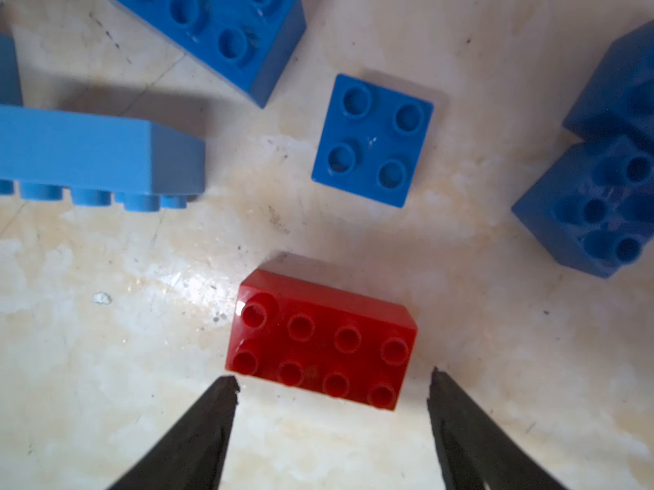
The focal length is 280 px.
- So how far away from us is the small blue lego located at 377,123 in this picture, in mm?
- Maybe 86 millimetres.
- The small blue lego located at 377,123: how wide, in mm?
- My estimate is 31 millimetres.
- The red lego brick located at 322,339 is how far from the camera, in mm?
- Depth: 92 millimetres.
